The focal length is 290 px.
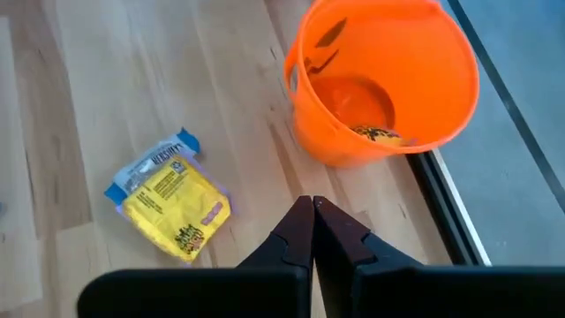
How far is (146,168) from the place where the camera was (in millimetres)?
251

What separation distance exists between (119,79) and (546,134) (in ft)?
6.335

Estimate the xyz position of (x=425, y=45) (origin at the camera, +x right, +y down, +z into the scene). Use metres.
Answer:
(0.123, -0.102, 0.256)

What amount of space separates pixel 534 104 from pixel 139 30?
1926 mm

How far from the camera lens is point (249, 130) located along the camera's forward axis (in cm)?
30.1

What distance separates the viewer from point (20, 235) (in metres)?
0.239

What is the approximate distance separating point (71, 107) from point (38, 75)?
47 millimetres

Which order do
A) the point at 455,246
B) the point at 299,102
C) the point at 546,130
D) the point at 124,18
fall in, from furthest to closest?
the point at 546,130, the point at 124,18, the point at 455,246, the point at 299,102

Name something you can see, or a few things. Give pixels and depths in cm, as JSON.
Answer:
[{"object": "orange bucket", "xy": [387, 80], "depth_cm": 30.9}, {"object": "yellow packet", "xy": [172, 208], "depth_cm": 24.6}]

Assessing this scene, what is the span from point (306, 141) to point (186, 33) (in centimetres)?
18.5

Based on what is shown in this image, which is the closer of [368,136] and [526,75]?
[368,136]

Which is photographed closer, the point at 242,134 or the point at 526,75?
the point at 242,134

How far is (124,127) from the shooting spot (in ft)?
0.916

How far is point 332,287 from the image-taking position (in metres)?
0.076

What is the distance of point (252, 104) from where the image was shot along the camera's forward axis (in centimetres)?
31.0

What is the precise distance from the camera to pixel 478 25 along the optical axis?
63.89 inches

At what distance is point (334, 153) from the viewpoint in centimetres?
25.5

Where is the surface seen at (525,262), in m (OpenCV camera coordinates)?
(1.057, 0.463, 1.269)
